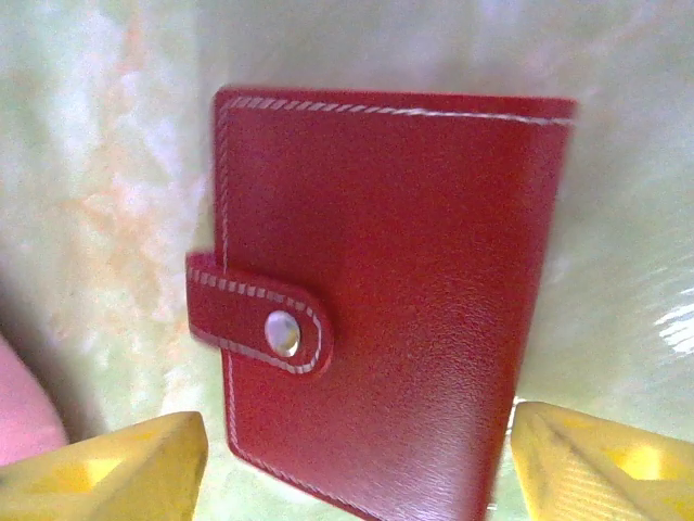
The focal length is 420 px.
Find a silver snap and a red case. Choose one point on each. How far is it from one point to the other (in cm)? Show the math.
Silver snap: pixel (283, 333), depth ≈ 9.9 cm
Red case: pixel (384, 217), depth ≈ 8.4 cm
Offset in the image plane ≈ 3.4 cm
Depth offset = 9.9 - 8.4 = 1.5 cm
Distance = sqrt(offset in the image plane^2 + depth offset^2) = sqrt(3.4^2 + 1.5^2) = 3.7 cm
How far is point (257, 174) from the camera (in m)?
0.09
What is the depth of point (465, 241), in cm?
7.9
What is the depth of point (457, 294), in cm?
8.2
